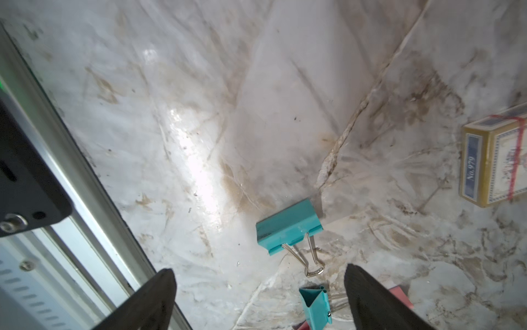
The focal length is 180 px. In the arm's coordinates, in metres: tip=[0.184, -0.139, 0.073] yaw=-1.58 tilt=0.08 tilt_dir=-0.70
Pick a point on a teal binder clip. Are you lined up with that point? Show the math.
Teal binder clip: pixel (282, 230)
Spot straight below the gripper: (256, 203)
Offset right in the image ≈ 0.020 m
Offset up in the image ≈ -0.015 m
Image right, in the arm's axes = (cos(yaw), sin(yaw)) = (cos(-1.58), sin(-1.58)) = (-0.009, -1.000)
Image up, in the arm's axes = (-sin(yaw), cos(yaw)) = (1.000, -0.009)
Move = offset right * image right + offset up * image up = 0.020 * (-0.009, -1.000) + (-0.015) * (1.000, -0.009) = (-0.015, -0.020) m
Goal = tip + move = (0.184, -0.139) + (-0.015, -0.020) = (0.169, -0.159) m
Length of the move = sqrt((-0.015)^2 + (-0.020)^2) = 0.025 m
Lined up (within 0.02 m)? 0.025 >= 0.02, so no
